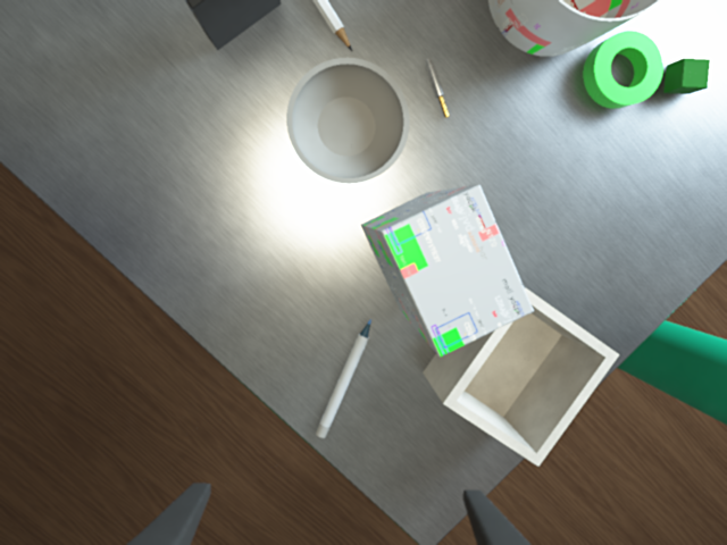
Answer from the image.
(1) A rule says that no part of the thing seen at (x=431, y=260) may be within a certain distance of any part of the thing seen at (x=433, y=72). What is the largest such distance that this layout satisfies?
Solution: approx. 6 cm
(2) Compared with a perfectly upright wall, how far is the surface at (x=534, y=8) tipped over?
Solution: approx. 1 degree
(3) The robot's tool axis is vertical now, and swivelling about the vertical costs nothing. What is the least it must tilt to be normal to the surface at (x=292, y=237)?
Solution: approx. 0 degrees
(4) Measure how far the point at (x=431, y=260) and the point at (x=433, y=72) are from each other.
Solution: approx. 20 cm
